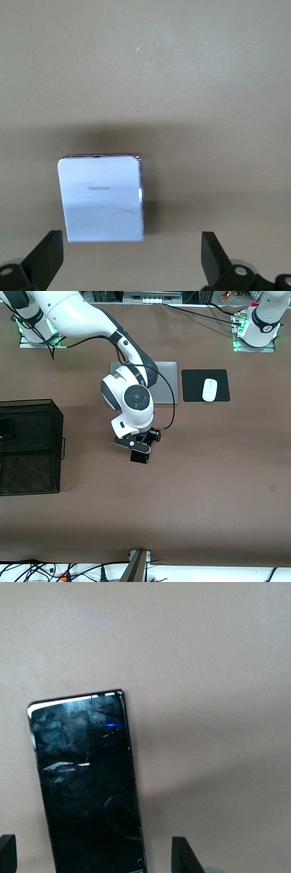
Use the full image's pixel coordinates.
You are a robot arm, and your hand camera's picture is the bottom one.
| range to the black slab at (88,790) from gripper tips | 2 inches |
